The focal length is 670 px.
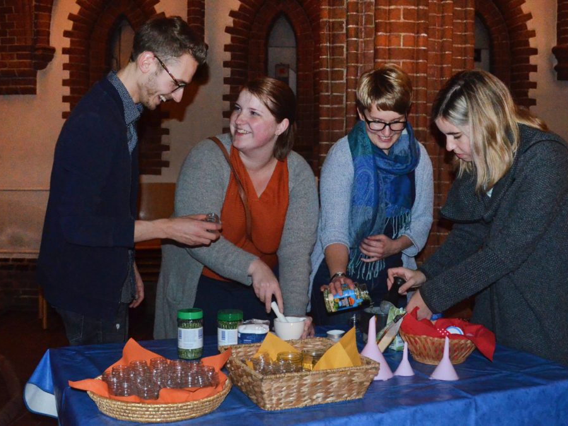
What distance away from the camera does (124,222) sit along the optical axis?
220cm

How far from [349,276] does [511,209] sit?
95cm

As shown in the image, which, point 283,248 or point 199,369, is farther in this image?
point 283,248

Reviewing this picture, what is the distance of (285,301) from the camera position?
268cm

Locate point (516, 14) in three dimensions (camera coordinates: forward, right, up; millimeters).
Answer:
(8081, 2790, 2378)

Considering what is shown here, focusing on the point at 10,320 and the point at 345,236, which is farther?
the point at 10,320

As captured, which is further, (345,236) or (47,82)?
(47,82)

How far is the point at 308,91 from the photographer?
26.8 ft

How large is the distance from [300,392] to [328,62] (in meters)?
3.02

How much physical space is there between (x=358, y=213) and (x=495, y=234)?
83cm

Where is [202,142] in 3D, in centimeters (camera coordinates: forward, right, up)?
(280, -34, 30)

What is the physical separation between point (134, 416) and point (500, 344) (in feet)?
4.42

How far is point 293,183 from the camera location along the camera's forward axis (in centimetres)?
282

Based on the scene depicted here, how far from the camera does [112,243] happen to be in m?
2.18

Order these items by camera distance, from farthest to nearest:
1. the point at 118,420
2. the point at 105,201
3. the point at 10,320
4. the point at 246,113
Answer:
the point at 10,320 > the point at 246,113 > the point at 105,201 > the point at 118,420

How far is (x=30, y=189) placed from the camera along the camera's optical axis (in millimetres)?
7771

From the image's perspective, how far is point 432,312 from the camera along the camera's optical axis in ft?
7.52

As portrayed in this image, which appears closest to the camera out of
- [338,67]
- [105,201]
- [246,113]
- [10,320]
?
[105,201]

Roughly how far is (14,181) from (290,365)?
22.4 ft

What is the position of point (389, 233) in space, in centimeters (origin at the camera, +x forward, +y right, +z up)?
(301, 47, -9)

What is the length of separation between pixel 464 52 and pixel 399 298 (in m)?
2.23

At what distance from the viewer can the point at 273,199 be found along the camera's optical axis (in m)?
2.75

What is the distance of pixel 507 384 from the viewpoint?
1.89 meters
